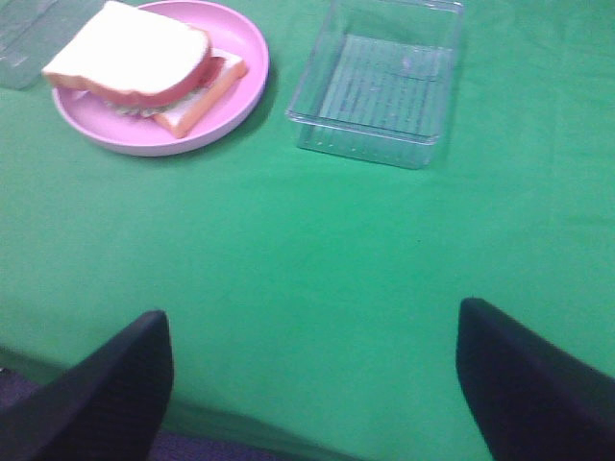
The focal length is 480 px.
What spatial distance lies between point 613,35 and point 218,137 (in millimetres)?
444

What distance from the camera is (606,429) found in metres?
0.066

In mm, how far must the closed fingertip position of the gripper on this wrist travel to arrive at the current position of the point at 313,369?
232

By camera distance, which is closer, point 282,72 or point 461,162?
point 461,162

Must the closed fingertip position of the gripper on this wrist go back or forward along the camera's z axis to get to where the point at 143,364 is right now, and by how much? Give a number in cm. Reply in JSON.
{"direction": "back", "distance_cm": 2.0}

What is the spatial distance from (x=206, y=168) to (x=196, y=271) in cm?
10.4

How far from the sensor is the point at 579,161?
0.435 meters

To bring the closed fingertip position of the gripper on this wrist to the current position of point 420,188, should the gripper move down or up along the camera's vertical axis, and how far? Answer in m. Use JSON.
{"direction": "up", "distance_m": 0.052}

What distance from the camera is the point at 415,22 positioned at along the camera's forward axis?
531 mm

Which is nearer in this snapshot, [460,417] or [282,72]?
[460,417]

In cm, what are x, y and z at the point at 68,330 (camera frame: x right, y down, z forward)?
(-17.7, 8.8, 36.0)

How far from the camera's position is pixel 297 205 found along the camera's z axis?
414 mm

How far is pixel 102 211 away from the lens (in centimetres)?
41.6

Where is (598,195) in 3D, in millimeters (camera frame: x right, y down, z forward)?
(248, -15, 414)

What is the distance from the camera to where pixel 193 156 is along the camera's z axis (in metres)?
0.448

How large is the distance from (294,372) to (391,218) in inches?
5.89

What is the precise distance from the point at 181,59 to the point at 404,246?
269mm

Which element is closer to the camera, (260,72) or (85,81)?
(85,81)

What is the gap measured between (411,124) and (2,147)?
38.9cm

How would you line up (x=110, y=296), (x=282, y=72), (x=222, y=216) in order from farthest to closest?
(x=282, y=72) → (x=222, y=216) → (x=110, y=296)

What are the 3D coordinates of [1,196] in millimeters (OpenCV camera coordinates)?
(-269, -14, 427)

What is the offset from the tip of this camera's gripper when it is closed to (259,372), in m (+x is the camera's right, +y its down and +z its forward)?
(-0.034, 0.081, 0.218)

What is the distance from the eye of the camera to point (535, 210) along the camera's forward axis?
16.00 inches

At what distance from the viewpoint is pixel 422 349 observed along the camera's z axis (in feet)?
1.129

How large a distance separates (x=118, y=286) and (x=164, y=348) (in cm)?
28.9

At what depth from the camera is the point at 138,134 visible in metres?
0.455

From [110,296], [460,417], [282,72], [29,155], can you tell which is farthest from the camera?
[282,72]
